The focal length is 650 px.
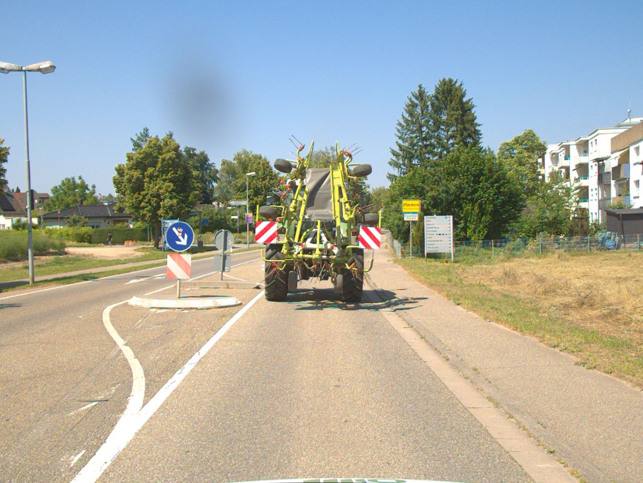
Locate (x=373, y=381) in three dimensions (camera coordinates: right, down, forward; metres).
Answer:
(0.56, 1.43, 6.96)

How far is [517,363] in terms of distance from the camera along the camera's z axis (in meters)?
7.77

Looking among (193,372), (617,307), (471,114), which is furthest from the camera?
(471,114)

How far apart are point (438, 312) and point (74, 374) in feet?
25.1

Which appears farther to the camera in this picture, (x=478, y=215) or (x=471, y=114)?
(x=471, y=114)

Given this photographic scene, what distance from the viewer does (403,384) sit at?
6.95 m

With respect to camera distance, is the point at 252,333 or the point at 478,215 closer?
the point at 252,333

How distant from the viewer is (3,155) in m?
19.5

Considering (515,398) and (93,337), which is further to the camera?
(93,337)

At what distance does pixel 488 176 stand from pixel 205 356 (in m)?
33.0

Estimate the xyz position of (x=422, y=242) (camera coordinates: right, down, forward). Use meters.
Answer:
(5.64, 0.02, 36.07)

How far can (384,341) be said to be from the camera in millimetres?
9781

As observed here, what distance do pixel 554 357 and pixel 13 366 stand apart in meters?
6.50

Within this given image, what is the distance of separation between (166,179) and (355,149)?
45.9 meters

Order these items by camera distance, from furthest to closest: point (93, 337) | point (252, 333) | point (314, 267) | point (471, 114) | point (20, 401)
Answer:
point (471, 114) → point (314, 267) → point (252, 333) → point (93, 337) → point (20, 401)

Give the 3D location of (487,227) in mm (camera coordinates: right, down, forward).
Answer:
(10066, -829, 39338)

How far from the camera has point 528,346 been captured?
8.72m

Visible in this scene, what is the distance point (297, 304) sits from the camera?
14689 millimetres

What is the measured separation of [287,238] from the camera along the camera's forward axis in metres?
13.1

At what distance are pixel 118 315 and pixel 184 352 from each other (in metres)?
4.76

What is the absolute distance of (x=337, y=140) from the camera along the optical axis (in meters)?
13.5

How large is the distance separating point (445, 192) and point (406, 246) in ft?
12.9

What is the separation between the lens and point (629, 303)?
14.4 m
